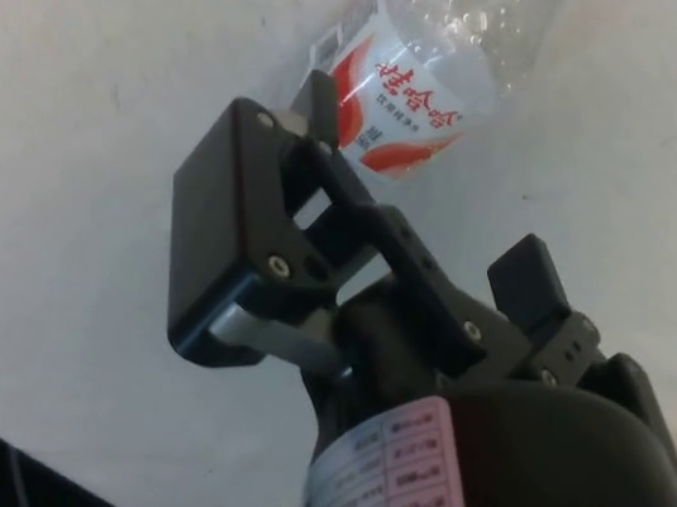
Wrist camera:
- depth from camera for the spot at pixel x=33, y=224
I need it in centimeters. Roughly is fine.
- Looks like 42 centimeters.
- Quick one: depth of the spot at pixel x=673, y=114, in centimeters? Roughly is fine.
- The camera is 36 centimeters from the spot at pixel x=673, y=114.
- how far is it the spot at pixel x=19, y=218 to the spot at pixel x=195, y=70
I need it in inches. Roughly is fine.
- Estimated: 6 inches.
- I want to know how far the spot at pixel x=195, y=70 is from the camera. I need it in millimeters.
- About 349 millimeters.
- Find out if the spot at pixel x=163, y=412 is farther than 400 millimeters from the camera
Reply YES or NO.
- YES
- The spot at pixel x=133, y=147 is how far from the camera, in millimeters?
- Roughly 382 millimeters.
